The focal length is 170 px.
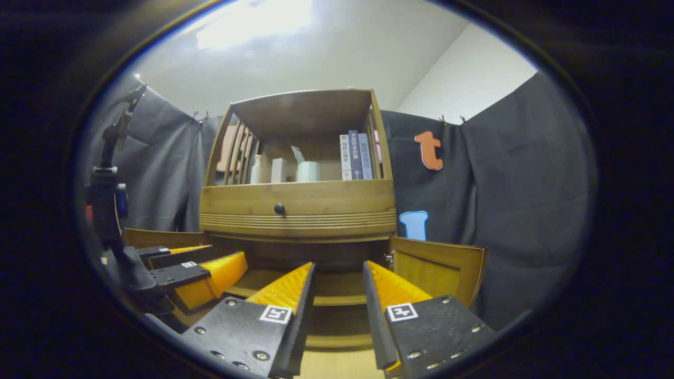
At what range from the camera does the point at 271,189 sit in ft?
0.93

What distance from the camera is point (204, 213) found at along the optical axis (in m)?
0.27

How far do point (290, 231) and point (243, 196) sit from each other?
11.8 centimetres

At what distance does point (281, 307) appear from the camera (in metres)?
0.07

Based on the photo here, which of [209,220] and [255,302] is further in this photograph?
[209,220]

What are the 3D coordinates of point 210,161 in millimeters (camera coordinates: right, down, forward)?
(-313, -90, 323)

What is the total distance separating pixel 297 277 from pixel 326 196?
0.18 metres

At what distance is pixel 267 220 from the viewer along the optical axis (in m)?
0.27

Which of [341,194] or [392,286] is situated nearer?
[392,286]

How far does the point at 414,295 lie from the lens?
0.08 metres

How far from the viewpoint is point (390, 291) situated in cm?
9.2

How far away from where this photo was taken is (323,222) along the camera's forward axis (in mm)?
270

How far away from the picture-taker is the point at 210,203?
0.893ft

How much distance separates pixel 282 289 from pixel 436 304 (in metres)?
0.10

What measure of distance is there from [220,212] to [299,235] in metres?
0.17

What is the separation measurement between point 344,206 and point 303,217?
71 mm

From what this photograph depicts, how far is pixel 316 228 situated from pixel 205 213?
0.24m

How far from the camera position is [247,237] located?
269 mm

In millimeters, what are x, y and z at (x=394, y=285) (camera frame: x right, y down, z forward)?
(40, 74, 100)

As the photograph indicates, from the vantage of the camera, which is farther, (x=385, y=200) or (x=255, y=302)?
(x=385, y=200)

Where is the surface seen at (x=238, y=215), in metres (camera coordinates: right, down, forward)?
(-0.182, 0.046, 0.270)
